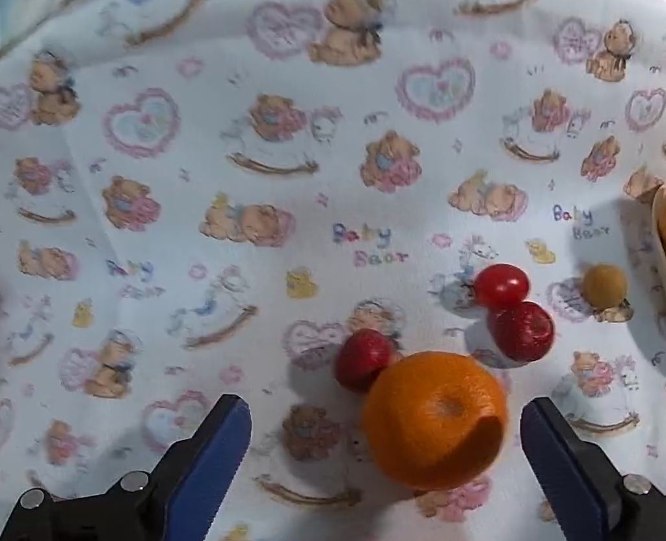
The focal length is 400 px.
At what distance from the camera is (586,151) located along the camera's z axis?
18.9cm

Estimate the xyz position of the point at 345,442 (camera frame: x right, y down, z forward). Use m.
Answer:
(0.004, 0.068, 0.149)

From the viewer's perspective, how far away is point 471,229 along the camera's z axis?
212mm

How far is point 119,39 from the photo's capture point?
0.405 ft

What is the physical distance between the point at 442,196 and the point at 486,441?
13.3cm

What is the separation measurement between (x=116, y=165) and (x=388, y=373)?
15.3cm

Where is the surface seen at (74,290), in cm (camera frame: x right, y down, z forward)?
(-15.8, 1.0, 20.6)

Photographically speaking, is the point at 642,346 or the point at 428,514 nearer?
the point at 428,514

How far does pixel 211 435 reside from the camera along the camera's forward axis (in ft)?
0.275

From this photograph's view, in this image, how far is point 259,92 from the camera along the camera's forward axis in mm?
154

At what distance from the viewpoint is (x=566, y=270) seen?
7.56 inches

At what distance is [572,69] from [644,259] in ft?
0.414

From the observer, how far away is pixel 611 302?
16.6 cm

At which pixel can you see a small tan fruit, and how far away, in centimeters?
(604,285), 16.5 centimeters

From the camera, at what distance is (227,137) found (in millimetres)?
168

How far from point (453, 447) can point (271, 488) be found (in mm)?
75

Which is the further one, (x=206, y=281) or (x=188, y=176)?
(x=206, y=281)

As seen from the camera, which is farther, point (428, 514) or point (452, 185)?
point (452, 185)
